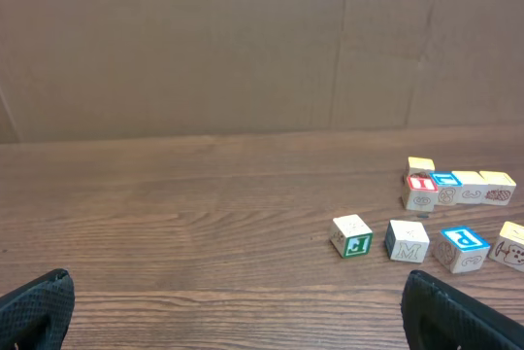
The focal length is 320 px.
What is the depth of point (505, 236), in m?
0.296
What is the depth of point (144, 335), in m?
0.261
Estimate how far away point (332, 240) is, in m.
0.339
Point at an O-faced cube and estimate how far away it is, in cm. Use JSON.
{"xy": [351, 232], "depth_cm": 31.2}
